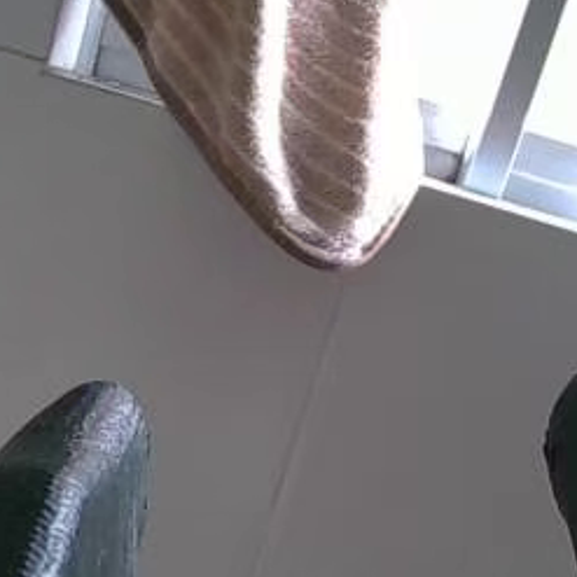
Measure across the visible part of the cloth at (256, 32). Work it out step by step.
Actual span ≈ 11.1 cm
Opposite edges: (137, 47), (397, 16)
Apparent span = sqrt((397 - 137)^2 + (47 - 16)^2) = 262 px
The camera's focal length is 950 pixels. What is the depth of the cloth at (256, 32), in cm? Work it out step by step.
Distance from the camera = focal length * actual span / apparent span = 950 * 11.1 / 262 = 40.2 cm
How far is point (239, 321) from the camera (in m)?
0.419
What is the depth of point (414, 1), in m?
0.410
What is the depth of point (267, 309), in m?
0.417
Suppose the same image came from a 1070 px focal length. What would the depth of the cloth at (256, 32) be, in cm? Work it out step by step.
Distance from the camera = focal length * actual span / apparent span = 1070 * 11.1 / 262 = 45.3 cm
